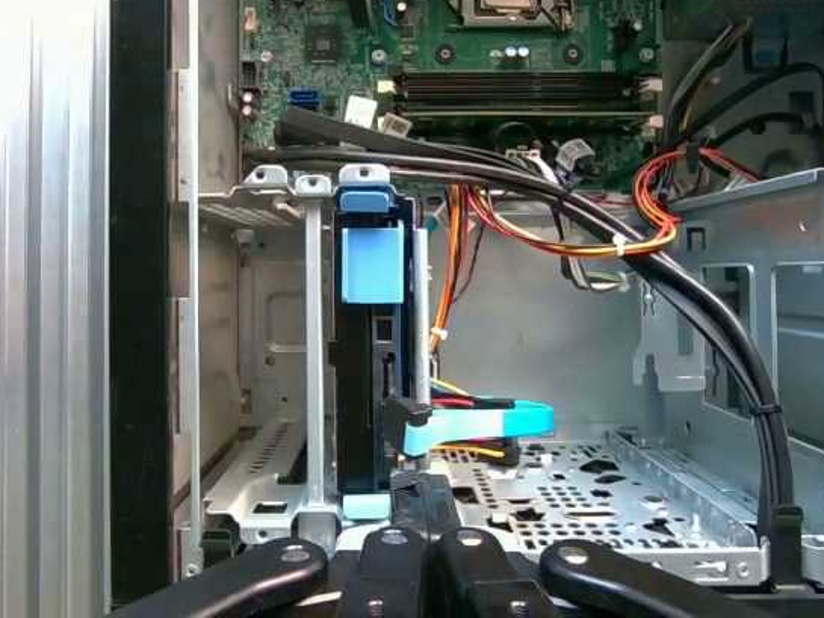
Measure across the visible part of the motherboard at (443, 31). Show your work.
Actual span: about 24.4 cm
Opposite edges: (242, 31), (656, 31)
Apparent span = 656 - 242 = 414 px
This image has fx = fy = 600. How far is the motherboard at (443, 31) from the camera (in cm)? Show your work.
Depth = focal length * actual span / apparent span = 600 * 24.4 / 414 = 35.4 cm
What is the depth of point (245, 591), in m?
0.092
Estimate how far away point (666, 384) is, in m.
0.303
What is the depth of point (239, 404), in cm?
34.0
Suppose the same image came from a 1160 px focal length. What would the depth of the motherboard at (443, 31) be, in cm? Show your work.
Depth = focal length * actual span / apparent span = 1160 * 24.4 / 414 = 68.4 cm
